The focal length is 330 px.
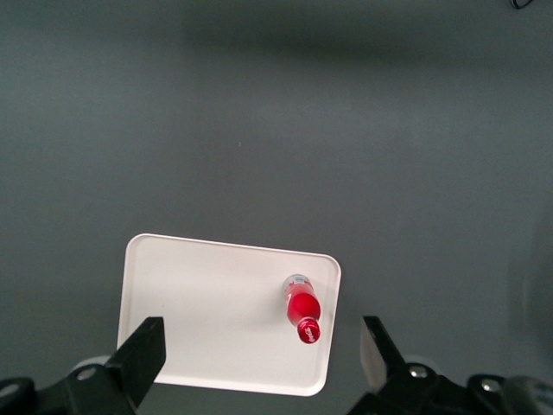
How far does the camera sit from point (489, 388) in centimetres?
8.6

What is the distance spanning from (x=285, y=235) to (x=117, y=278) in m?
0.305

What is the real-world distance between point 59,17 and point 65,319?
0.514 metres

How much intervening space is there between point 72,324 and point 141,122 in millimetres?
375

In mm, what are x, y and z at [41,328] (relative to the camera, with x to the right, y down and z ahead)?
(-419, 213, 579)

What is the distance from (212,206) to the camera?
583 millimetres

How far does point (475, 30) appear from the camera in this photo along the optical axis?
0.588 m

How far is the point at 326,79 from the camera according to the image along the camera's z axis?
58.0 centimetres

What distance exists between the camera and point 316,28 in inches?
22.56

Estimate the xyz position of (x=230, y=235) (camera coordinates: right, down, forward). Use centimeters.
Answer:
(-8.8, 4.9, 58.8)

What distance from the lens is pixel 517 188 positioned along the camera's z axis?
610 millimetres

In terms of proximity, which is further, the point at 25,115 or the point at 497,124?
the point at 497,124

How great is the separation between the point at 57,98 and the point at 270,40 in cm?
37.5

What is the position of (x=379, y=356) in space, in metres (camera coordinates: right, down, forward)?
(0.032, 0.048, 0.107)

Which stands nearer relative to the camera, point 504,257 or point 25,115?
point 25,115

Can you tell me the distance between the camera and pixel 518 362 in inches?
24.81

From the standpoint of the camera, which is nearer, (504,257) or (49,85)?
(49,85)

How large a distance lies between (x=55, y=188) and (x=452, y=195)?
27.57 inches

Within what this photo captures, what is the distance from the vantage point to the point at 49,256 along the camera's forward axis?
572mm

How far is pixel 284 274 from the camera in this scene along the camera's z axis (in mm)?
597

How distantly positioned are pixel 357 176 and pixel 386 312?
0.838 feet
